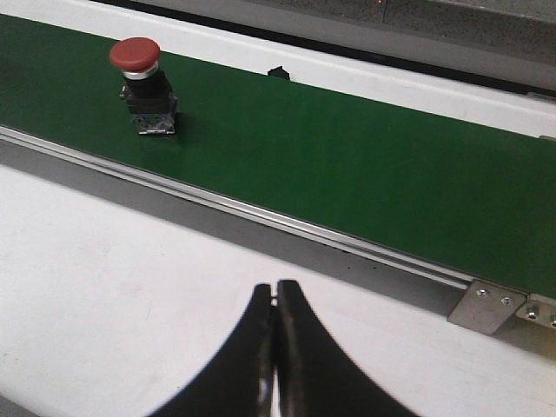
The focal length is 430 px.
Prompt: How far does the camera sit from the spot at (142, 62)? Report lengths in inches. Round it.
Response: 12 inches.

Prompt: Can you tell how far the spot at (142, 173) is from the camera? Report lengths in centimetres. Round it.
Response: The camera is 35 centimetres from the spot at (142, 173).

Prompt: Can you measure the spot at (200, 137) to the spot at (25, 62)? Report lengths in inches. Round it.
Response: My estimate is 9 inches.

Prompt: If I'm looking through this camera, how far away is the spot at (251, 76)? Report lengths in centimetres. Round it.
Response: 42 centimetres.

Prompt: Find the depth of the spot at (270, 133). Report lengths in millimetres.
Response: Maybe 370 millimetres.

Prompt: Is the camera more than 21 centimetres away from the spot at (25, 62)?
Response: Yes

